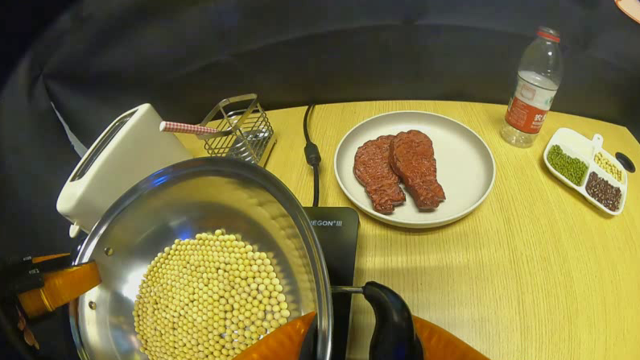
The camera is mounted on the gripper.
Measured from the camera, the white plate located at column 466, row 158 is 30.9 centimeters away.
The wooden table located at column 563, row 279 sits 16.5 centimeters from the camera.
Looking through the camera, the black induction cooktop located at column 336, row 238 is about 25.3 centimeters away.
Subtracting the depth of the pot located at column 200, row 279 from that of the spot at pixel column 497, row 97 gives 18.5 centimeters.
